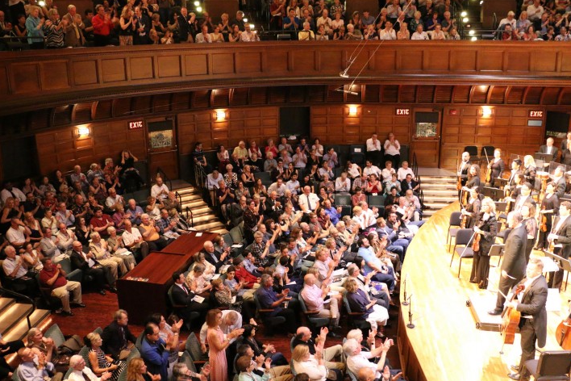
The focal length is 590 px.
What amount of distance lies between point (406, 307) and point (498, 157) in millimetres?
5399

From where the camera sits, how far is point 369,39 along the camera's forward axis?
15.3 meters

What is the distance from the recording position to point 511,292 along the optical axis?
699 cm

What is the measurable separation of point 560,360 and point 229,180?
9294 mm

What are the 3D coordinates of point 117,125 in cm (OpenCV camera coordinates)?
(-401, -155, 1415)

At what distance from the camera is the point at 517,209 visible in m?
9.63

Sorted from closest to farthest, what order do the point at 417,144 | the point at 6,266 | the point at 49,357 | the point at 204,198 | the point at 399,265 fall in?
1. the point at 49,357
2. the point at 6,266
3. the point at 399,265
4. the point at 204,198
5. the point at 417,144

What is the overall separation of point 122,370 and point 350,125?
11468 millimetres

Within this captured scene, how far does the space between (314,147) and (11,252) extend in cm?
844

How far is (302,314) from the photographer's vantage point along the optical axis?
898 centimetres

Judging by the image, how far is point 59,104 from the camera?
38.1 feet

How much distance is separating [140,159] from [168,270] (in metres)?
5.83

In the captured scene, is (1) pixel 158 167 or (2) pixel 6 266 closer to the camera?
(2) pixel 6 266

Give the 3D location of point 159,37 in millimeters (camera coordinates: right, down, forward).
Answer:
(-2973, -3600, 13941)

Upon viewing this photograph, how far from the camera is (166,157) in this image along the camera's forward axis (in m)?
15.2

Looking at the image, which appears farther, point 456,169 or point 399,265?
point 456,169

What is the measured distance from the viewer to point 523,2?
16.3 meters

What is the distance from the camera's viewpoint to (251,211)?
12.0 m

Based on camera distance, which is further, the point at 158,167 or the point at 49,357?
the point at 158,167

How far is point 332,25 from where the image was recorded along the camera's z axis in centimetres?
1545

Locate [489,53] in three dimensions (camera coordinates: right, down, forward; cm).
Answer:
(525, -353, 1523)

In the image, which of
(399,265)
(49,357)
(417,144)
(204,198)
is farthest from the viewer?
(417,144)

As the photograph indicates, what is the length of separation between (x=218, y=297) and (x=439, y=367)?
10.7 ft
